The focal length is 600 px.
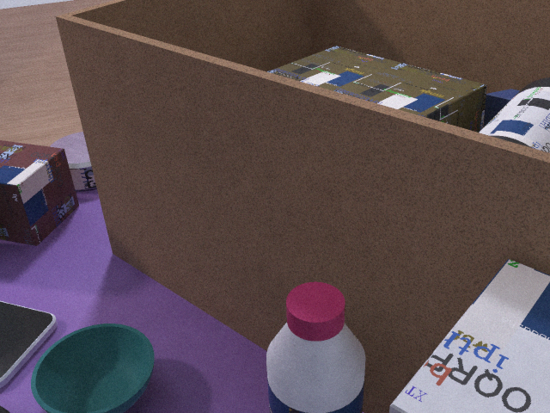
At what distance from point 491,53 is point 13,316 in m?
0.467

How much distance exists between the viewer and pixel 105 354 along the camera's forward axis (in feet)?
1.460

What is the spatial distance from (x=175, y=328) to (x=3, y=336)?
0.132 m

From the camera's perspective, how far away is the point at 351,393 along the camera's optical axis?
0.314 metres

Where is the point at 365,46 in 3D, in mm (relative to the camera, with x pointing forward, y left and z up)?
(625, -94, 166)

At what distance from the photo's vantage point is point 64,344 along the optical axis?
433 millimetres

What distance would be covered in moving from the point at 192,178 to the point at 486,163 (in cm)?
21.7

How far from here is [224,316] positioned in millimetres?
473

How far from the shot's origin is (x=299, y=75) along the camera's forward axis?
1.715ft

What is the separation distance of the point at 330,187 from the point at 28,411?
26.7 cm

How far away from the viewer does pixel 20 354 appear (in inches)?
17.76

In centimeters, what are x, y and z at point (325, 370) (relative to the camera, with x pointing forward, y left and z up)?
(30.4, -2.6, -8.3)

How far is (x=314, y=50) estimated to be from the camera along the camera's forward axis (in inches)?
26.44

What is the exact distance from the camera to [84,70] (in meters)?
0.447

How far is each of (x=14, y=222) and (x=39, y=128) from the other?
7.692ft

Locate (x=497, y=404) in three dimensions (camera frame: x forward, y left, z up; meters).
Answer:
(0.204, -0.076, -0.068)

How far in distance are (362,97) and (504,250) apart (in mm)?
226

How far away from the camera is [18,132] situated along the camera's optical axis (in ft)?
8.869
